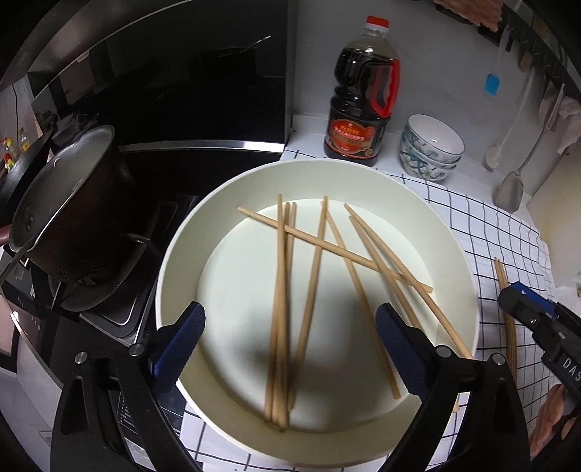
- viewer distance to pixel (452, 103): 281 millimeters
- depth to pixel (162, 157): 371 millimeters
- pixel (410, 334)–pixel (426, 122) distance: 400 millimeters
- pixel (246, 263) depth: 228 millimeters
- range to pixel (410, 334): 79 millimeters
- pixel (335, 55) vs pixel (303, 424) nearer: pixel (303, 424)
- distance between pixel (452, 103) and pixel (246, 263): 469 millimeters
